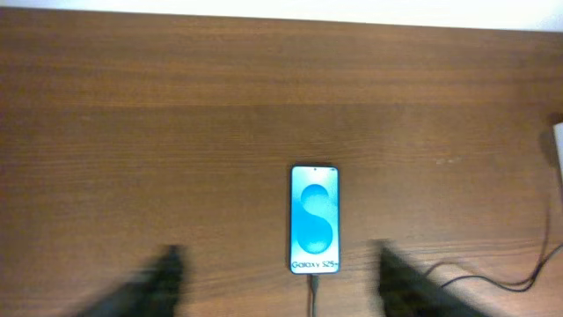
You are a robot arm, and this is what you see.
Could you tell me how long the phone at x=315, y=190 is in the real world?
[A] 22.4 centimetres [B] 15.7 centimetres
B
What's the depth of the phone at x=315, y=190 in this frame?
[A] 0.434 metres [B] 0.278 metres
A
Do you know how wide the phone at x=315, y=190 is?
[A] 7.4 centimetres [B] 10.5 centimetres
A
